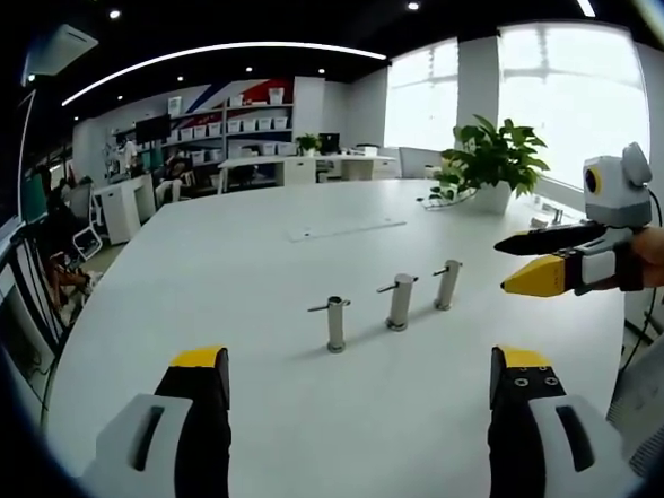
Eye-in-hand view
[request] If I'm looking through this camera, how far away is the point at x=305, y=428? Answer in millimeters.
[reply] 150 mm.
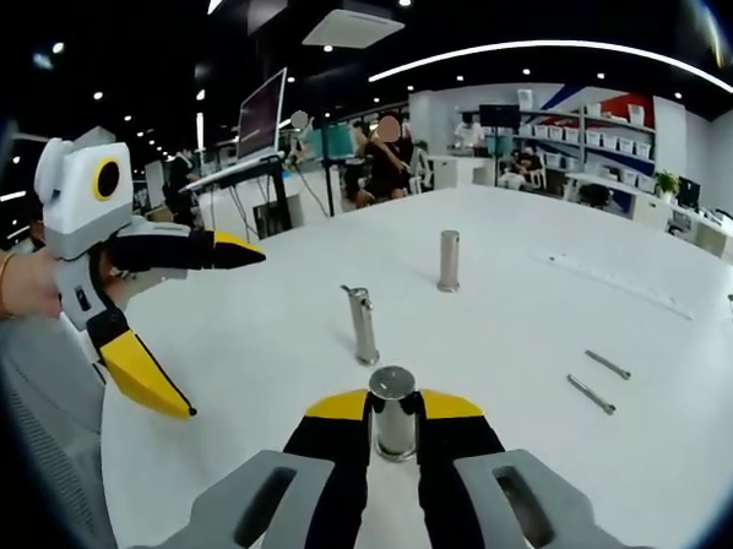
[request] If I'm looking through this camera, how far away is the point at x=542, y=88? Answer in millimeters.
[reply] 3380 mm.
